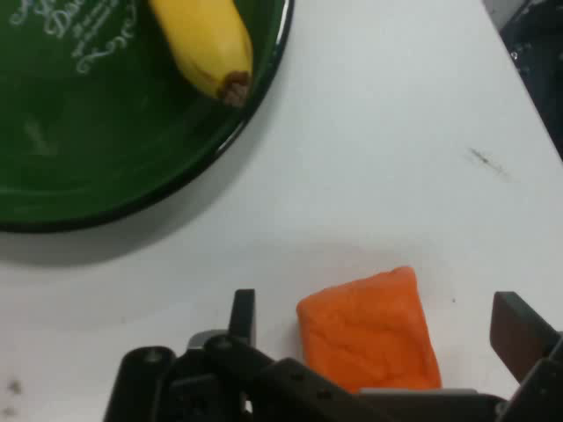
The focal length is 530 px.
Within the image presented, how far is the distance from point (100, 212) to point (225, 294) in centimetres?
6.8

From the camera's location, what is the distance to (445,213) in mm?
253

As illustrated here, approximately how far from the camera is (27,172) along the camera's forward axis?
0.835ft

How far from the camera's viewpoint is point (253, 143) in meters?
0.261

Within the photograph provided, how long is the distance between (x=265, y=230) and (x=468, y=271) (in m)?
0.097

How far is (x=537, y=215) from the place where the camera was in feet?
0.823

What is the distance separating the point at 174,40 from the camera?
0.720ft

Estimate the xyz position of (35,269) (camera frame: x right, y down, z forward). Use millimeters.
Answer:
(-119, 29, 260)

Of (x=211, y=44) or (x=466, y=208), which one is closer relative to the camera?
(x=211, y=44)

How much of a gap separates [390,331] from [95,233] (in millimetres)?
147

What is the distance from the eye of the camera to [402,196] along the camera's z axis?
0.835ft

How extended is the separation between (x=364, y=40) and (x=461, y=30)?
4.7 cm

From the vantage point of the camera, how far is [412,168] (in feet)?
0.839

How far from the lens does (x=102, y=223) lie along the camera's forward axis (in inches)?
9.51

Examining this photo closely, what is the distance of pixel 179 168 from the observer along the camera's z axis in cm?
24.1

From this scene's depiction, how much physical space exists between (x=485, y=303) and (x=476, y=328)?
1.2 centimetres

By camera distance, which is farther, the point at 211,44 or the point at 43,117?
the point at 43,117

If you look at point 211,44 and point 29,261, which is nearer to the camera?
point 211,44

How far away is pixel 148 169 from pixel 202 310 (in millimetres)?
72

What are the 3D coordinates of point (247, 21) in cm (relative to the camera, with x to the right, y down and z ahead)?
(-1.6, -8.7, 24.7)

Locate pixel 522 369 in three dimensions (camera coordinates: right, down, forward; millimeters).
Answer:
(66, 44, 147)
